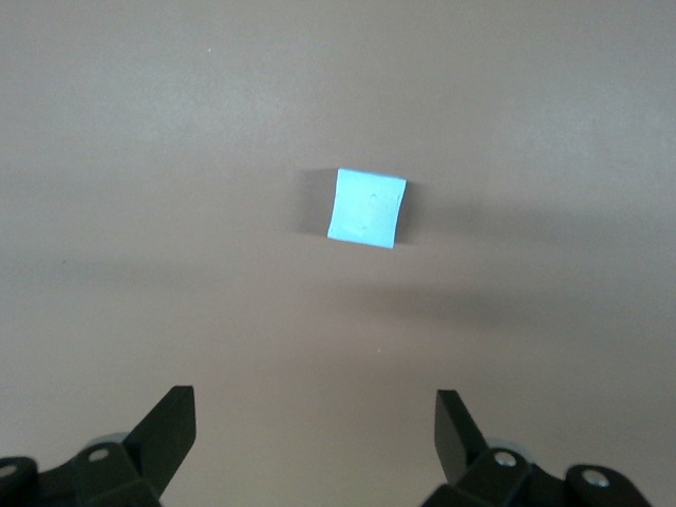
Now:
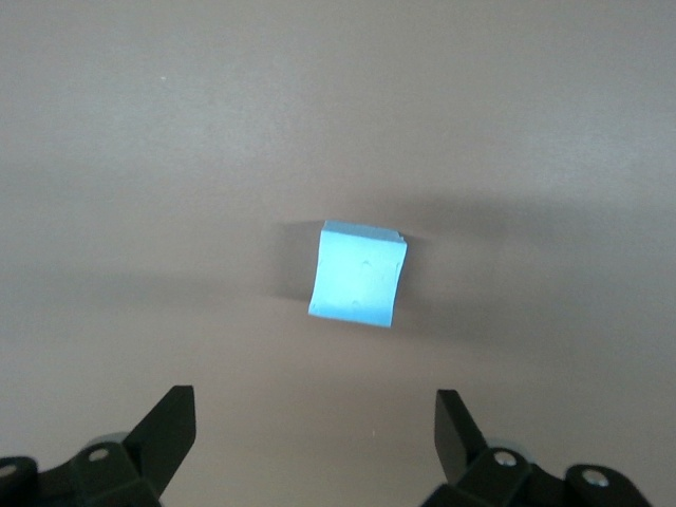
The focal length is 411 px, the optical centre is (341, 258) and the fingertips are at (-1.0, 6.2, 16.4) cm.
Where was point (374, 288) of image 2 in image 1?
[380, 216]
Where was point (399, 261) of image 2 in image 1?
[400, 194]
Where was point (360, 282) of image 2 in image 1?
[369, 211]
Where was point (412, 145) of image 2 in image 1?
[411, 105]
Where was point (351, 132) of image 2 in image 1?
[361, 95]
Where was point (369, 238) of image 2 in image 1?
[376, 175]
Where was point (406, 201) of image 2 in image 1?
[406, 151]
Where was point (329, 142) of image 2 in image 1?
[343, 102]
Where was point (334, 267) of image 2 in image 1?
[348, 199]
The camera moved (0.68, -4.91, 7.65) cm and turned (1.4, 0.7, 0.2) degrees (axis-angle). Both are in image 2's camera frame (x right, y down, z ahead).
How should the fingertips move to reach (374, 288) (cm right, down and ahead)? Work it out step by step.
In image 1: (380, 216)
Lens distortion: small
Without the rotation = (380, 216) rotated by (-1.4, -0.7, -0.2) degrees = (375, 226)
Disparity in y = 226 - 288 = -62 px
Pixels from centre = 226 - 258 = -32 px
Depth = (focal length * move down - pixels from centre * move ahead) / disparity = (411 * (-4.91) - (-32) * 7.65) / (-62) = (-2018.01 - (-244.8)) / (-62) = -1773.21 / (-62) = 28.6 cm
Right of the camera = (x - centre x) * depth / focal length = (374 - 341) * 28.6 / 411 = 2.3 cm
Down from the camera = (y - centre y) * depth / focal length = (288 - 258) * 28.6 / 411 = 2.1 cm
Offset = (right, down, depth) - fingertips = (2.3, 2.1, 28.6) - (-1.0, 6.2, 16.4) = (3.3, -4.1, 12.2) cm
Between the fingers? no
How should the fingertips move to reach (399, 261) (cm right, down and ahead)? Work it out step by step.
In image 1: (400, 194)
Lens distortion: small
Without the rotation = (400, 194) rotated by (-1.4, -0.7, -0.2) degrees = (394, 204)
Disparity in y = 204 - 261 = -57 px
Pixels from centre = 204 - 258 = -54 px
Depth = (focal length * move down - pixels from centre * move ahead) / disparity = (411 * (-4.91) - (-54) * 7.65) / (-57) = (-2018.01 - (-413.1)) / (-57) = -1604.91 / (-57) = 28.2 cm
Right of the camera = (x - centre x) * depth / focal length = (399 - 341) * 28.2 / 411 = 4.0 cm
Down from the camera = (y - centre y) * depth / focal length = (261 - 258) * 28.2 / 411 = 0.2 cm
Offset = (right, down, depth) - fingertips = (4.0, 0.2, 28.2) - (-1.0, 6.2, 16.4) = (5.0, -6.0, 11.8) cm
Between the fingers? no
